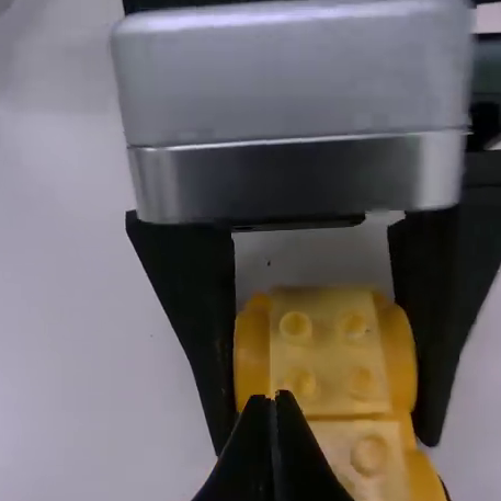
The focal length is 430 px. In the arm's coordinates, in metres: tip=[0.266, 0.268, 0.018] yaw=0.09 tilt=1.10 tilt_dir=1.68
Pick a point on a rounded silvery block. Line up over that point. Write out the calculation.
Rounded silvery block: pixel (294, 95)
Spot straight below the gripper: (278, 471)
Gap right in the image: about 0.006 m
Gap up in the image: about 0.032 m
Image right, in the arm's axes = (cos(yaw), sin(yaw)) = (cos(0.09), sin(0.09)) = (0.996, 0.090)
Image up, in the arm's axes = (-sin(yaw), cos(yaw)) = (-0.090, 0.996)
Move = gap right * image right + gap up * image up = 0.006 * (0.996, 0.090) + 0.032 * (-0.090, 0.996) = (0.003, 0.032) m
Goal = tip + move = (0.266, 0.268) + (0.003, 0.032) = (0.269, 0.300) m
Length of the move = sqrt(0.003^2 + 0.032^2) = 0.032 m
Lined up before moving (within 0.02 m)? 0.032 >= 0.02, so no
